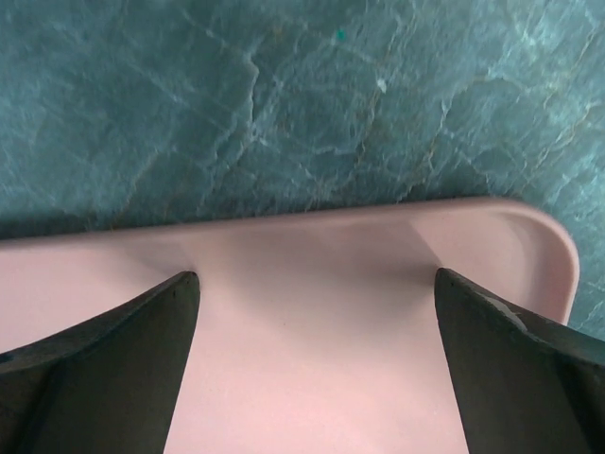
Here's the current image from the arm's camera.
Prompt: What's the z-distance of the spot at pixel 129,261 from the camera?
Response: 0.15 meters

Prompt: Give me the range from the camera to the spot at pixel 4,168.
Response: 0.14 meters

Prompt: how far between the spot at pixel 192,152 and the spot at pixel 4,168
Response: 0.06 meters

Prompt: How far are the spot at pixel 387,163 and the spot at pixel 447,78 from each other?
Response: 0.03 meters

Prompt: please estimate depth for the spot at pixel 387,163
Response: 0.13 meters

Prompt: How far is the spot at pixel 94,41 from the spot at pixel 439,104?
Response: 0.10 meters

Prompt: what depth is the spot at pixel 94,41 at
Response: 0.12 meters

